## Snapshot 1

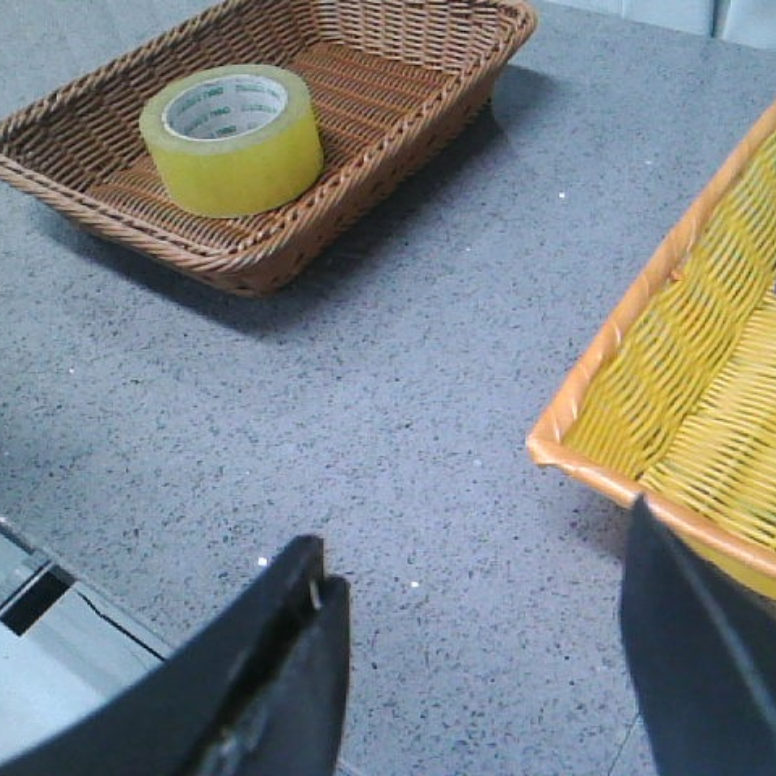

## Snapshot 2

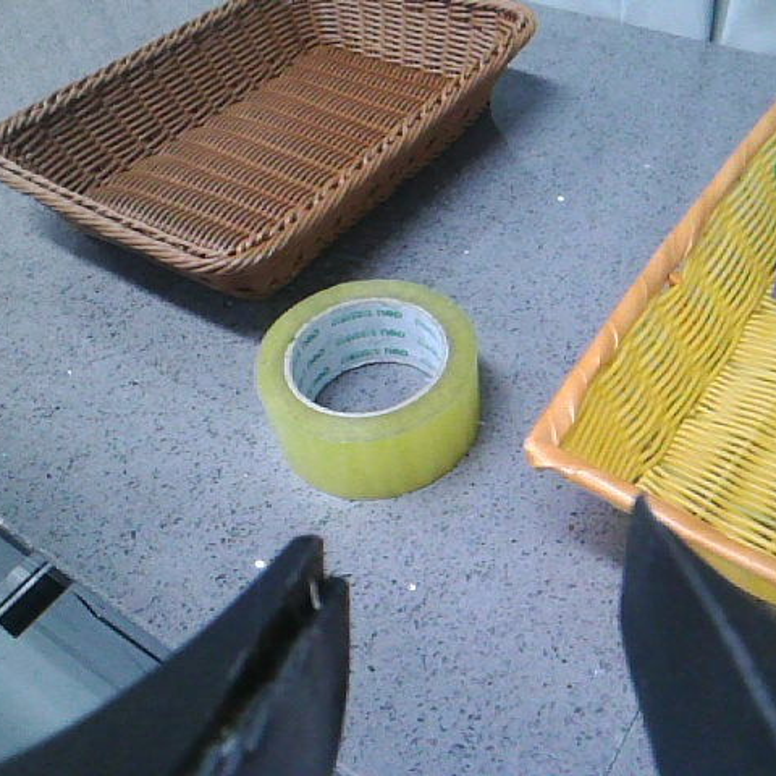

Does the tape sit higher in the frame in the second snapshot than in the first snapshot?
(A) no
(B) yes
A
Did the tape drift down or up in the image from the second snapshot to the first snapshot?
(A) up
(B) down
A
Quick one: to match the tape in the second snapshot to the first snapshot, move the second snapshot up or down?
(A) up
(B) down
A
